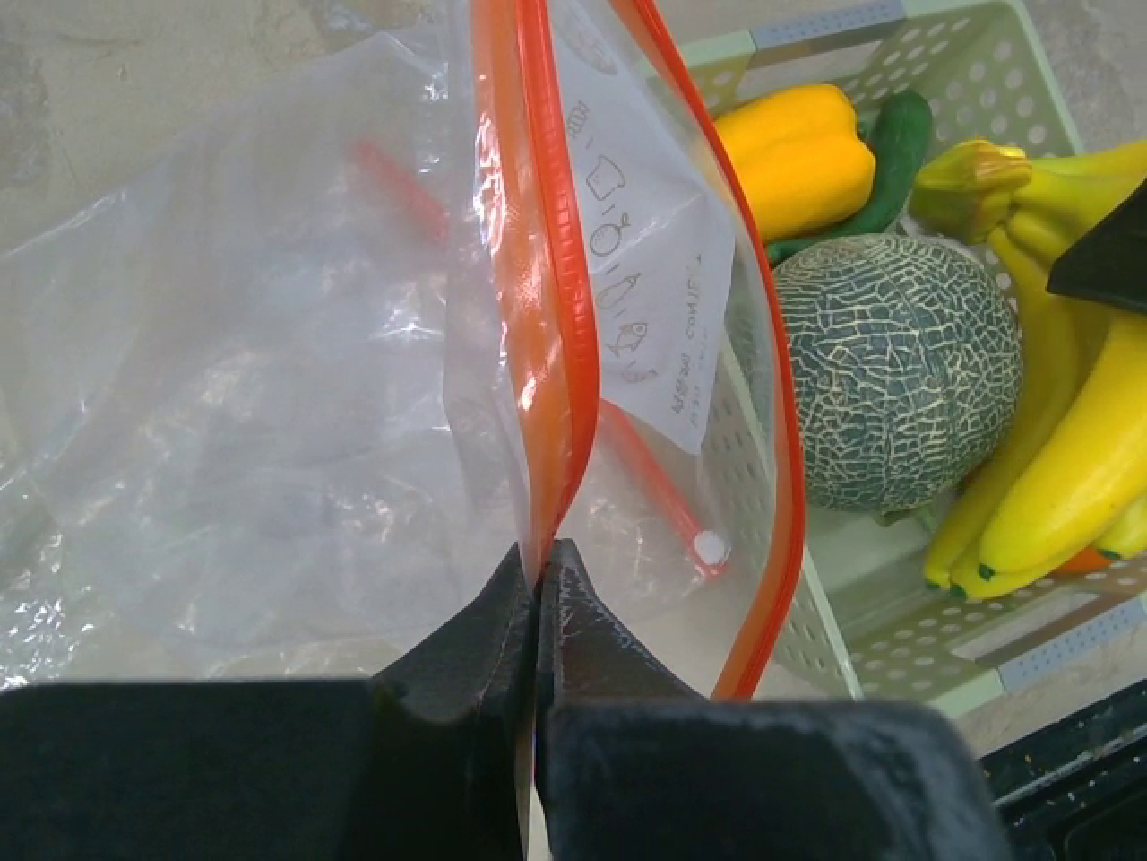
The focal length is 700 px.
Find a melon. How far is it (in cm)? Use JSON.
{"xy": [902, 330], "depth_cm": 24.9}
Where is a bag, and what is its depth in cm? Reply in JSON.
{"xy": [396, 327], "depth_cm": 32.5}
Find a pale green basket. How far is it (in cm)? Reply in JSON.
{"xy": [866, 628], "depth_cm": 35.6}
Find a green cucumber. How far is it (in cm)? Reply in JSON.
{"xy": [898, 142], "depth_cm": 36.0}
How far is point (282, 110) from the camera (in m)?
0.34
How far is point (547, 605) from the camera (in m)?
0.10
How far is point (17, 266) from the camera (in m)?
0.30
